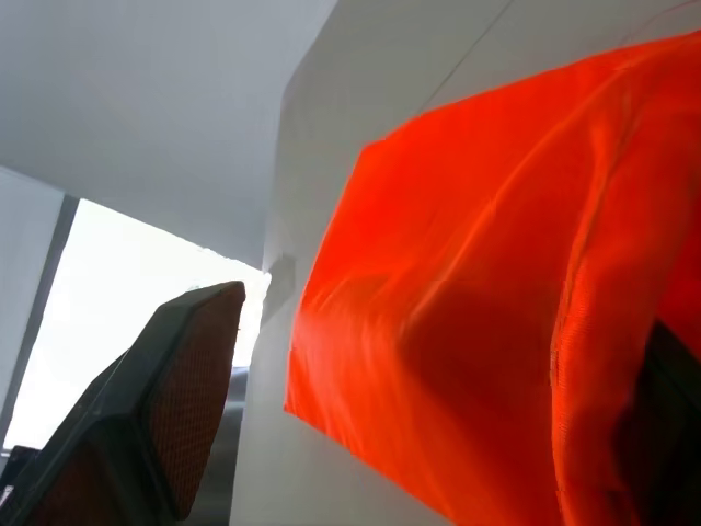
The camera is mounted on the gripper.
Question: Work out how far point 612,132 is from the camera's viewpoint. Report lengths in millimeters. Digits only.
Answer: 80

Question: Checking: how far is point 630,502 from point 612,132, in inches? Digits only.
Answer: 2.5

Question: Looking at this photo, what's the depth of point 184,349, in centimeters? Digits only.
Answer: 7.0

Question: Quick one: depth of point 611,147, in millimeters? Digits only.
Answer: 78

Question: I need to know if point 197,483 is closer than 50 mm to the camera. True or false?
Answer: false

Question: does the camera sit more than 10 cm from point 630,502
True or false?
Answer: false

